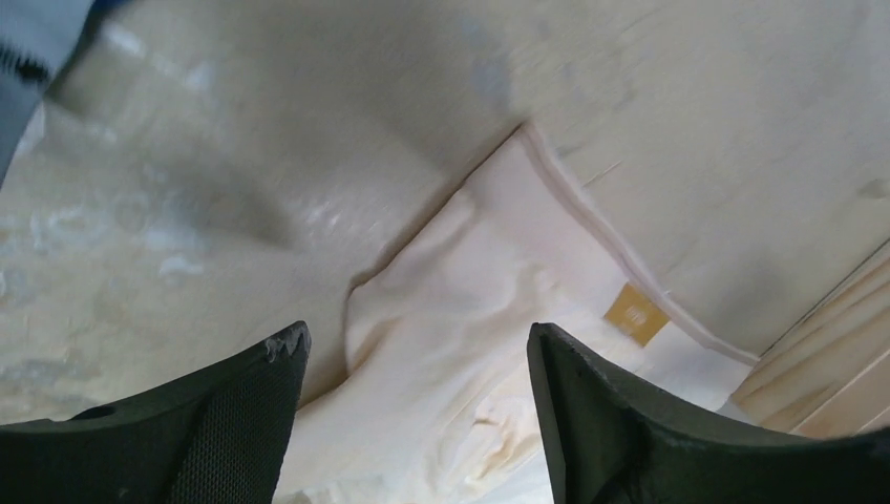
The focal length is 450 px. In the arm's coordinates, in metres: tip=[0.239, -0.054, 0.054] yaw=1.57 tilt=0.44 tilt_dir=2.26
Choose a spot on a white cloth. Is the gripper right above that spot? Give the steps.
White cloth: at (421, 436)
Spot straight below the gripper: (392, 259)
Gap right in the image ≈ 0.010 m
Gap up in the image ≈ -0.123 m
Image right, in the arm's axes = (cos(yaw), sin(yaw)) = (cos(1.57), sin(1.57)) = (0.001, 1.000)
Image up, in the arm's axes = (-sin(yaw), cos(yaw)) = (-1.000, 0.001)
Move = gap right × image right + gap up × image up = 0.010 × (0.001, 1.000) + (-0.123) × (-1.000, 0.001) = (0.123, 0.010) m
Goal = tip + move = (0.239, -0.054) + (0.123, 0.010) = (0.362, -0.044) m
Distance to move = √(0.123² + 0.010²) = 0.123 m
Lined up (within 0.02 m)? 0.123 ≥ 0.02, so no
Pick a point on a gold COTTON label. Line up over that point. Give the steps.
Gold COTTON label: at (635, 315)
Spot straight below the gripper: (392, 259)
Gap right in the image ≈ 0.141 m
Gap up in the image ≈ -0.068 m
Image right, in the arm's axes = (cos(yaw), sin(yaw)) = (cos(1.57), sin(1.57)) = (0.001, 1.000)
Image up, in the arm's axes = (-sin(yaw), cos(yaw)) = (-1.000, 0.001)
Move = gap right × image right + gap up × image up = 0.141 × (0.001, 1.000) + (-0.068) × (-1.000, 0.001) = (0.068, 0.141) m
Goal = tip + move = (0.239, -0.054) + (0.068, 0.141) = (0.307, 0.087) m
Distance to move = √(0.068² + 0.141²) = 0.157 m
Lined up before the move (within 0.02 m)? 0.157 ≥ 0.02, so no
